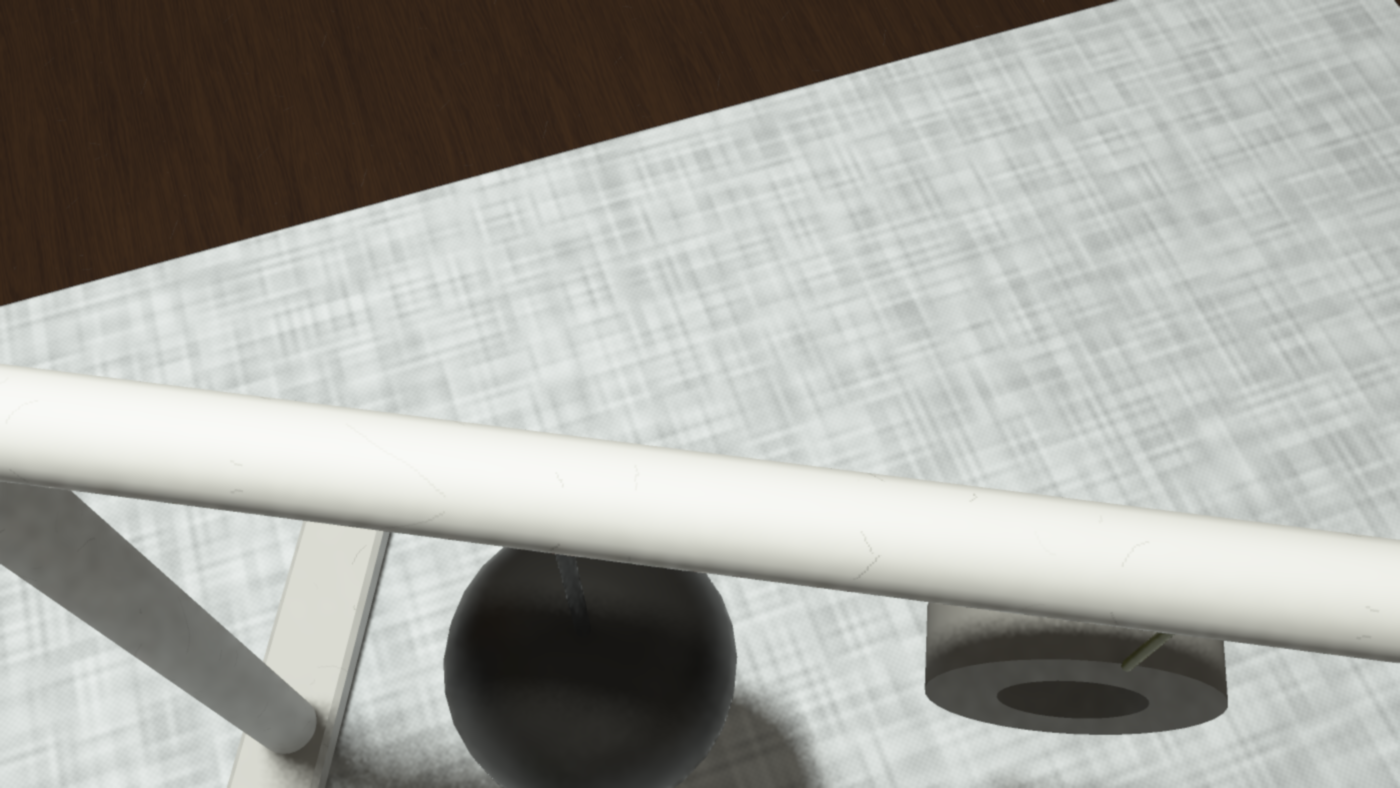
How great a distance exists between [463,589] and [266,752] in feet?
0.28

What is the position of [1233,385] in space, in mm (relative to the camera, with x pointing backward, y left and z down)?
(-513, -212, -3)

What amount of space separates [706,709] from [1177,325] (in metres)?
0.32

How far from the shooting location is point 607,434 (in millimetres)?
500

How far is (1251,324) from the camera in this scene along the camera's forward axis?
0.53 m

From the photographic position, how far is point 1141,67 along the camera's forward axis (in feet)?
1.92

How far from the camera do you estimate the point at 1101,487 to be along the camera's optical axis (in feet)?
1.62

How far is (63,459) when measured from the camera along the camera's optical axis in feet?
0.68

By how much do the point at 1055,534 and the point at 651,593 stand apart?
0.376 ft

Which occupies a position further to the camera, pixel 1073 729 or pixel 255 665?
pixel 255 665

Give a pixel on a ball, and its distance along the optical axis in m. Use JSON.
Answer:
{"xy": [593, 685], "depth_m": 0.279}

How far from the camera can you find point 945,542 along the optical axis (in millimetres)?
199

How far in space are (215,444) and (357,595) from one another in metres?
0.27

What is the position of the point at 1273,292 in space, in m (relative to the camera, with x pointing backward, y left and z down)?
(-0.532, -0.236, -0.042)

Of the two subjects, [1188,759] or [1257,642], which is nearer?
[1257,642]

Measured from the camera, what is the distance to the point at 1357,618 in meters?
0.20

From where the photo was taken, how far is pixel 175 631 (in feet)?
1.05

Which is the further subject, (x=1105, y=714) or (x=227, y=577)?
(x=227, y=577)
